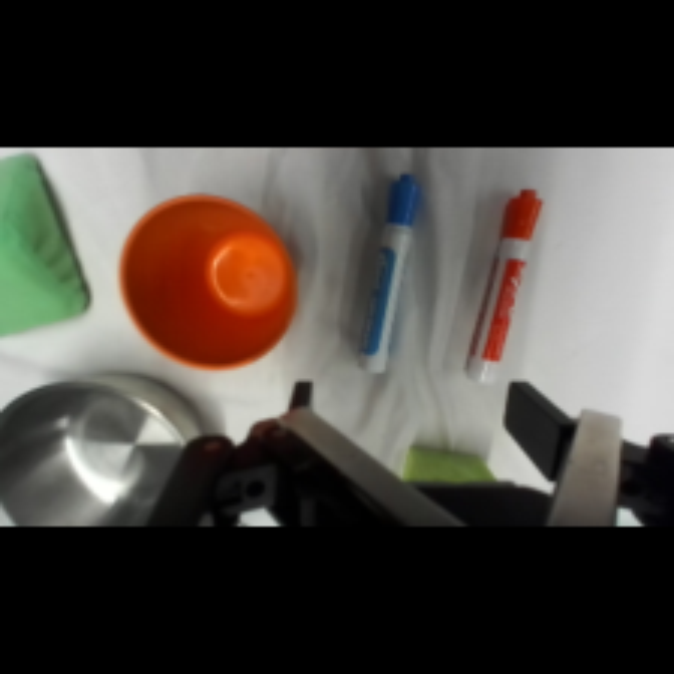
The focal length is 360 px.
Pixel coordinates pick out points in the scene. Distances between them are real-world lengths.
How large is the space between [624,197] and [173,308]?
27.5 centimetres

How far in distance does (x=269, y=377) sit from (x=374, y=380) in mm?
72

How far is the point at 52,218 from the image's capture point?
22.1 cm

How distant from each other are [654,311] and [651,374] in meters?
0.044

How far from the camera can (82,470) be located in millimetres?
263

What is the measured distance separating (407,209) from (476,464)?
177 millimetres

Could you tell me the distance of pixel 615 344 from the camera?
0.243 metres

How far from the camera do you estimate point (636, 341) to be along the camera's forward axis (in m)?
0.243

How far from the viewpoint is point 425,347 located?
244mm

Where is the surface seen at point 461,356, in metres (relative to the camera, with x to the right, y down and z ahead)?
(0.083, 0.010, 0.245)

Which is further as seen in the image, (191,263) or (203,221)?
(191,263)

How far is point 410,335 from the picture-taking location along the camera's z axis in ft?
0.794

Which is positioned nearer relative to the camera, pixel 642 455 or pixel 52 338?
pixel 642 455

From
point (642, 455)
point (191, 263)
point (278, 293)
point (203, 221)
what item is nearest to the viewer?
point (642, 455)

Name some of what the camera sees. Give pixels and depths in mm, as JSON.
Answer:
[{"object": "blue pen", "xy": [389, 272], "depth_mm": 219}, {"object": "metal bowl", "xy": [82, 452], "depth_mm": 261}, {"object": "red pen", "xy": [503, 284], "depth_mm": 220}, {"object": "upside-down orange cup", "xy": [212, 278], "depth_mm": 232}]

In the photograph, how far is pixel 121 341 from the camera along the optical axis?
0.801ft

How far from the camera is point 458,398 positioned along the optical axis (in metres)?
0.252

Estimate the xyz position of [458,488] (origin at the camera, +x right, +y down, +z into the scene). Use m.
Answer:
(0.028, 0.035, 0.086)
